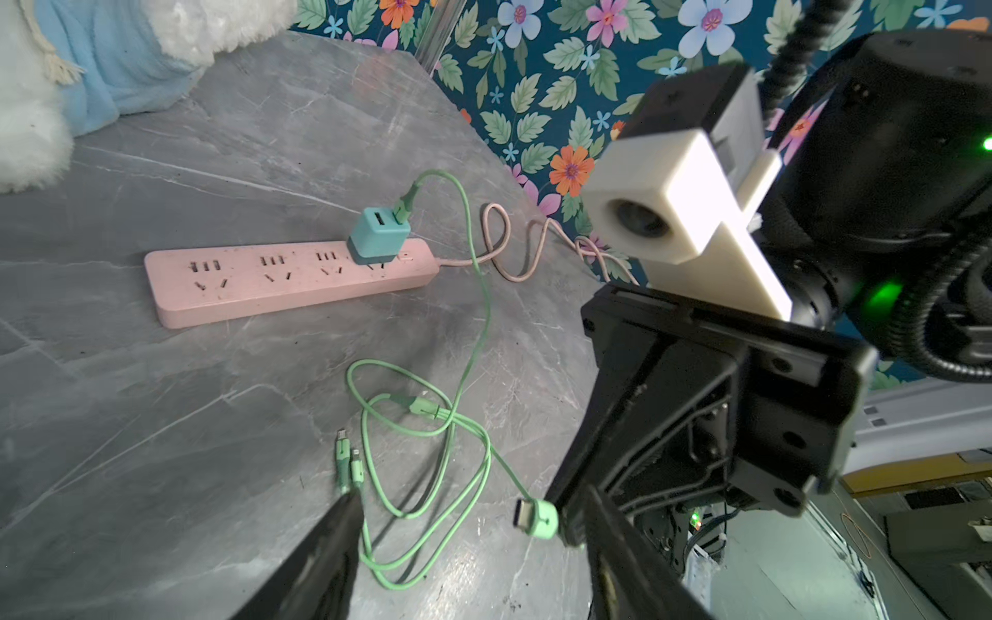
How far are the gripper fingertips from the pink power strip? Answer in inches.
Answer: 9.5 inches
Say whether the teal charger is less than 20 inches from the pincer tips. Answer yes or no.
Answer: Yes
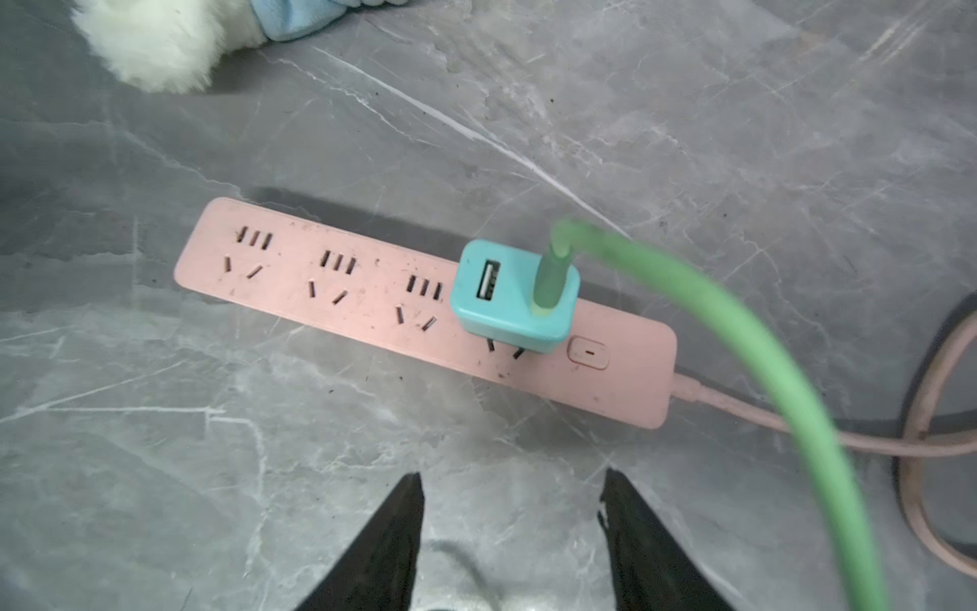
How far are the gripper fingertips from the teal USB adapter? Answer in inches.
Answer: 2.1 inches
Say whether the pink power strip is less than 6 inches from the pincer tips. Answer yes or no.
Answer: Yes
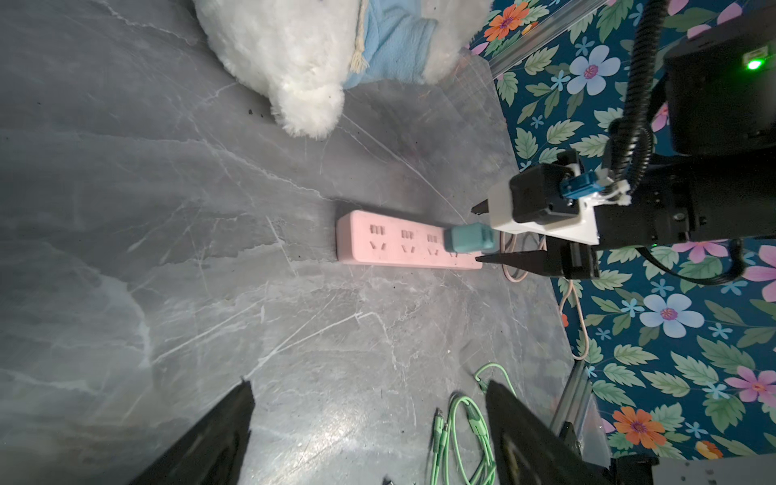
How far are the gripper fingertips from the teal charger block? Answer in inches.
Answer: 9.5 inches
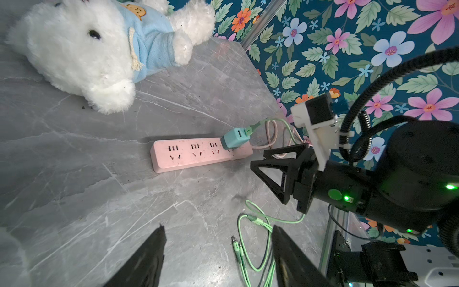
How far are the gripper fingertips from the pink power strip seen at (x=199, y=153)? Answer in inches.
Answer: 7.9 inches
